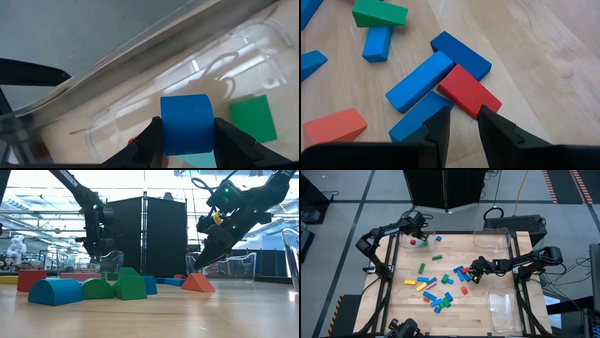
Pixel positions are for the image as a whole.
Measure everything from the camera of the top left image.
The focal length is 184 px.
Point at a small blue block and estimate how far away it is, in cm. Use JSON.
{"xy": [186, 124], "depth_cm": 9.7}
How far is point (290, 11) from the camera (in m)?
0.165
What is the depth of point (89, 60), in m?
1.098
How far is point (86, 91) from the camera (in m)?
0.183
